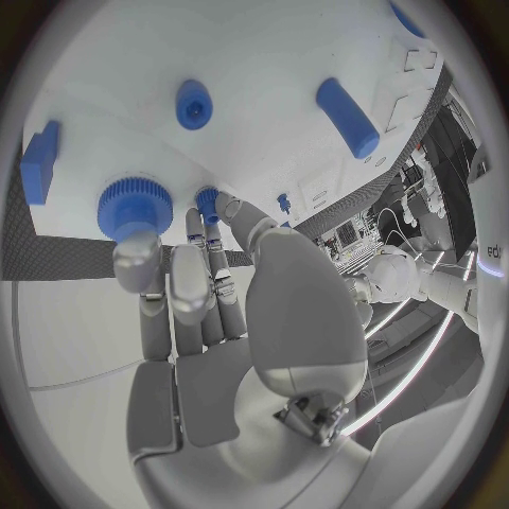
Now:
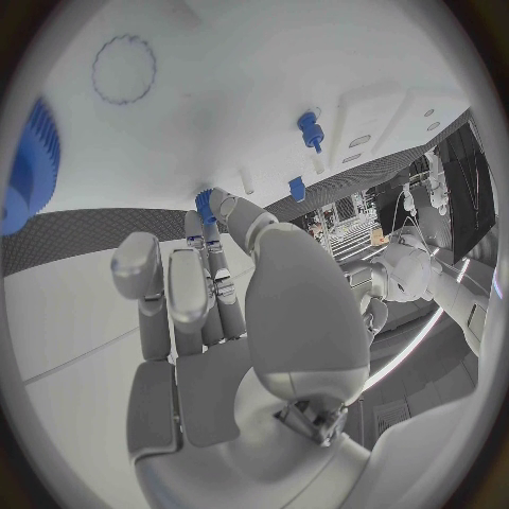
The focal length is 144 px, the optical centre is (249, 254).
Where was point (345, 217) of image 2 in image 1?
[347, 243]
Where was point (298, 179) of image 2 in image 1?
[286, 223]
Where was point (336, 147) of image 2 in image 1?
[306, 201]
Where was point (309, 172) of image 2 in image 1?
[293, 217]
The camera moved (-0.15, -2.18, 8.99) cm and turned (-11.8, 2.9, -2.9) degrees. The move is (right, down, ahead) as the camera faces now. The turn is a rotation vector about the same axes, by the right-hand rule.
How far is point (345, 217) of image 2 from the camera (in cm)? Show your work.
Match in image 1: (347, 243)
Lens distortion: too large to triangulate
Estimated depth ≈ 252.2 cm
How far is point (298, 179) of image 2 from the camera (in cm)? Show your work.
Match in image 1: (286, 223)
Lens distortion: too large to triangulate
Estimated depth ≈ 16.9 cm
